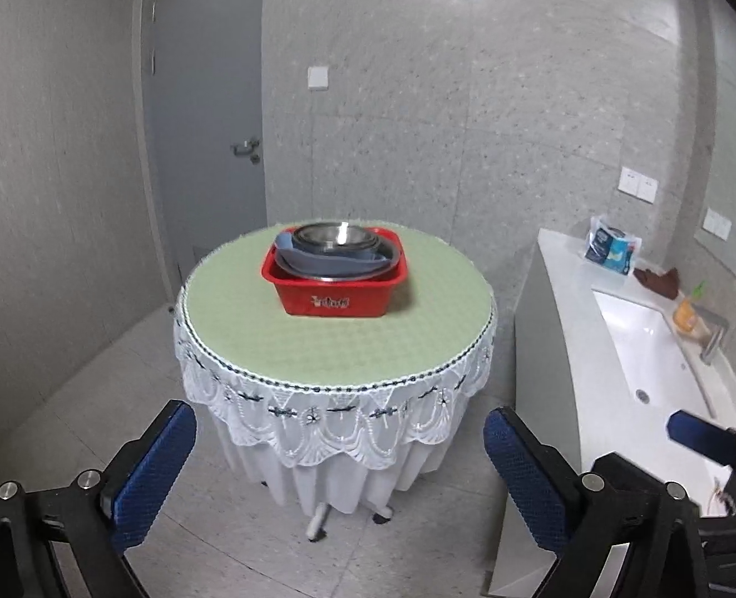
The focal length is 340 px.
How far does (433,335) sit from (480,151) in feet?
2.541

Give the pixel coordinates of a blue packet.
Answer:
(613, 243)

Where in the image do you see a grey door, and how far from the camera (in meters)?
(203,113), 1.264 meters

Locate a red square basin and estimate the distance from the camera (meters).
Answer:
(337, 296), 0.617 meters

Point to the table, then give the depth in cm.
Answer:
[337, 419], 51.0 cm

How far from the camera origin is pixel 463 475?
1212mm

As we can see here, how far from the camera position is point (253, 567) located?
0.854 m

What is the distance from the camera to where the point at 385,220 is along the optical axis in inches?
51.40

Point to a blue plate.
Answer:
(332, 258)

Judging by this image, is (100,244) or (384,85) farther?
(100,244)

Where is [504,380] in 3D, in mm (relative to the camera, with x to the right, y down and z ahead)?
(643, 378, 1523)

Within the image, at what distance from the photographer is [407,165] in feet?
3.835

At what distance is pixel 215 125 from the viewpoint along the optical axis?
1.283 m

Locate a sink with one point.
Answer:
(649, 348)

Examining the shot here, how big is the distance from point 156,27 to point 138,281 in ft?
4.887

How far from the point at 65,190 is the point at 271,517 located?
174.9 centimetres

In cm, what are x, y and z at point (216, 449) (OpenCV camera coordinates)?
(-61.2, 62.2, 124.4)

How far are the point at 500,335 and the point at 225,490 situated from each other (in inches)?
50.04

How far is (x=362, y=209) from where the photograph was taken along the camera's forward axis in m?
1.310

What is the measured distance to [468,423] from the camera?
4.692ft

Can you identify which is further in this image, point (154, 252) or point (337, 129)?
point (154, 252)

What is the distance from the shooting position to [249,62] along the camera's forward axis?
108.9cm
